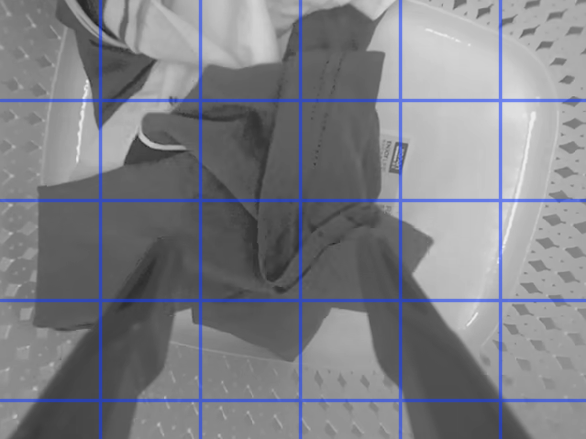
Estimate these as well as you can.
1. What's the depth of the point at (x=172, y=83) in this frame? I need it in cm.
~19.7 centimeters
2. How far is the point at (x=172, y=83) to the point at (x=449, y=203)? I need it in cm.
~16.0 centimeters
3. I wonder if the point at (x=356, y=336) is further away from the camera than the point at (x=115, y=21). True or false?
True
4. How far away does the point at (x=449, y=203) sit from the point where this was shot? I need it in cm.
~25.6 centimeters
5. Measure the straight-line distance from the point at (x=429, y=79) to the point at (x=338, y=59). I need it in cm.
~7.3 centimeters
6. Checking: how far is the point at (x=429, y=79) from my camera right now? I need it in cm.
~23.9 centimeters
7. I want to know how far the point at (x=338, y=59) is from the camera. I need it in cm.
~18.8 centimeters
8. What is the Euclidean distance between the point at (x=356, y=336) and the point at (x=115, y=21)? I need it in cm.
~20.0 centimeters
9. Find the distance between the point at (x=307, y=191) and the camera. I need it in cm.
~19.0 centimeters
